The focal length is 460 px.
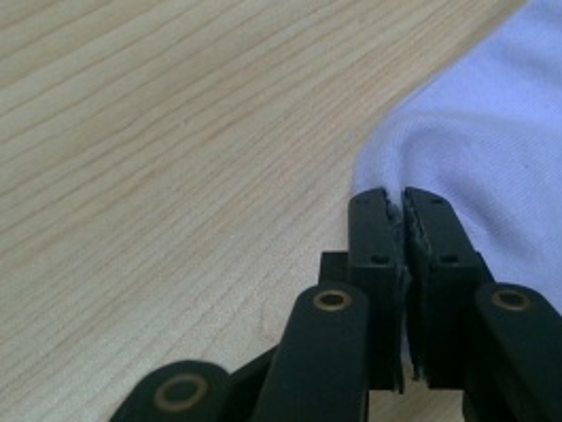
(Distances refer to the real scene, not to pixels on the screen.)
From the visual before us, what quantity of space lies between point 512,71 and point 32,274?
15.3 cm

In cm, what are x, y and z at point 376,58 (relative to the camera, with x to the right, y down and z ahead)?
(3.2, -5.1, 15.1)

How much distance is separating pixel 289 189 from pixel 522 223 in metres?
0.065

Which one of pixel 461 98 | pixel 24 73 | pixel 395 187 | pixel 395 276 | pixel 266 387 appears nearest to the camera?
pixel 266 387

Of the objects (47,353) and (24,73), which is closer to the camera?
(47,353)

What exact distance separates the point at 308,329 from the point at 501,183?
75mm

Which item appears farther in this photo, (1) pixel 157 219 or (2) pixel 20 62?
(2) pixel 20 62

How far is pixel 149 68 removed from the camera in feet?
0.508

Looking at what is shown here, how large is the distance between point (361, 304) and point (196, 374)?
0.026 m

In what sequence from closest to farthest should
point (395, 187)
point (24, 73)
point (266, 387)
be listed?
point (266, 387), point (395, 187), point (24, 73)

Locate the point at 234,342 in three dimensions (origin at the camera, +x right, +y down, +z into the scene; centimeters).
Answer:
(-1.2, 3.4, 12.4)

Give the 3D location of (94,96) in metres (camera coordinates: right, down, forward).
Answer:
(-0.058, -0.036, 0.153)

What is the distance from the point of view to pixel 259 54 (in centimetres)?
15.4

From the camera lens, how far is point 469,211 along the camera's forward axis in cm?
11.4

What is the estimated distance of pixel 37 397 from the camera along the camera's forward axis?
0.124 m

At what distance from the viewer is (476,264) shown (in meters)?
0.073

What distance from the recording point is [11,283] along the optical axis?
13.4 cm

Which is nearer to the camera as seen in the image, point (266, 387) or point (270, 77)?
point (266, 387)

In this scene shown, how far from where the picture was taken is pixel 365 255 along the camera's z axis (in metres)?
0.080

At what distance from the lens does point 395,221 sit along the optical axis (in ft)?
0.329

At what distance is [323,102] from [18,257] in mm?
97

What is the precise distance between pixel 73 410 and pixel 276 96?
102mm

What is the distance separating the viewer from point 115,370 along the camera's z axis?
0.408 ft
